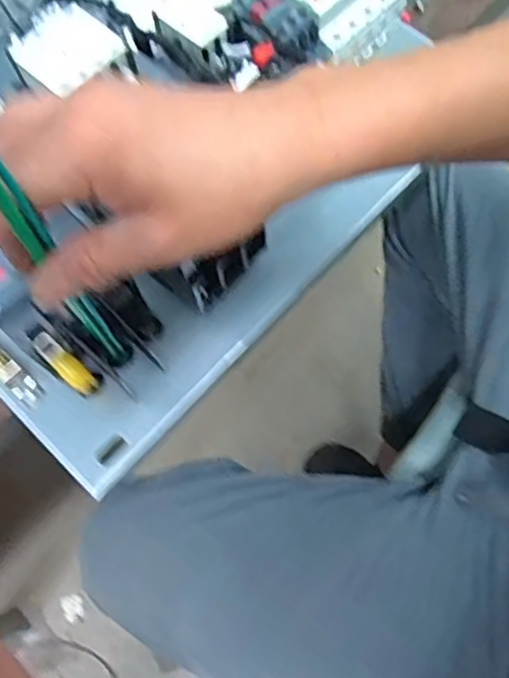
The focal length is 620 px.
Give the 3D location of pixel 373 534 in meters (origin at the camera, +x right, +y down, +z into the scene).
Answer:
(0.091, 0.147, 0.482)

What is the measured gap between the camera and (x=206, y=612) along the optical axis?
0.503 meters

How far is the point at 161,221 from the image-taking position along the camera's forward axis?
249mm

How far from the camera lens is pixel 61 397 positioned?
1.337ft

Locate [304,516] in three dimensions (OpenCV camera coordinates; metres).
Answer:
(0.041, 0.140, 0.509)

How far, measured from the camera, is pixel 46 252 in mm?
273

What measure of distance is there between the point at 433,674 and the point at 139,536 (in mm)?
249

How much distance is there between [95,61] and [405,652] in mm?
417

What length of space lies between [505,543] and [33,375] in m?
0.336

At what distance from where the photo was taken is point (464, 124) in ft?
0.849

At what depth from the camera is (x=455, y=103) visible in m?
0.255

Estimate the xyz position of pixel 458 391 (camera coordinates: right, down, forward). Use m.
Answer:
(0.194, 0.049, 0.589)

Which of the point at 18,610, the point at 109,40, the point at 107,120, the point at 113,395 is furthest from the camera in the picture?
the point at 18,610

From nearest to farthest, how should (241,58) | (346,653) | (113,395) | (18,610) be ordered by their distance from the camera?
(241,58), (113,395), (346,653), (18,610)

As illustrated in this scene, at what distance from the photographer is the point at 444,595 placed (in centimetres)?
44.3

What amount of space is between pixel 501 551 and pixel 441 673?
0.088 m

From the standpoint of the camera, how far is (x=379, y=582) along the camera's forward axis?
45.9 centimetres

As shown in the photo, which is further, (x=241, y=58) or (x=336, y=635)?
(x=336, y=635)

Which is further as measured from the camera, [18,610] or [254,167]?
[18,610]

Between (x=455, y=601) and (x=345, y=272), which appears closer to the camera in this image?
(x=455, y=601)

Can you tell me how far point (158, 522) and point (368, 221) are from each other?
11.92 inches

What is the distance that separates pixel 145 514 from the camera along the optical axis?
0.547 m

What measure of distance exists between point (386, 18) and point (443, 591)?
17.05 inches
